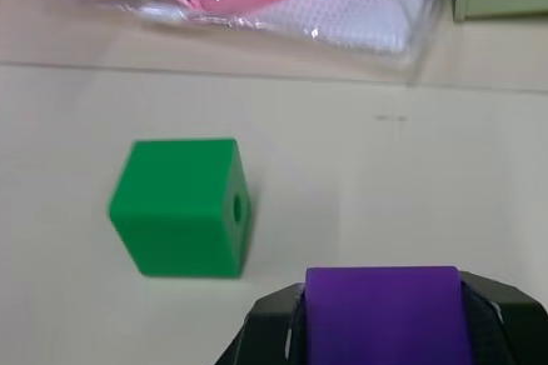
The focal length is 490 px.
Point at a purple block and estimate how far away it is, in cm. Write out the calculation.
Location: (389, 335)
Edge pixels: (308, 363), (473, 357)
Apparent size = √((473 − 308)² + (363 − 357)²) = 165 px
True size ≈ 2.7 cm
Distance = focal length × true size ÷ apparent size = 490 × 2.7 ÷ 165 = 8.0 cm
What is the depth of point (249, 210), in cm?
15.6
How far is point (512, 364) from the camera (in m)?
0.07
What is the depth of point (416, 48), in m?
0.21
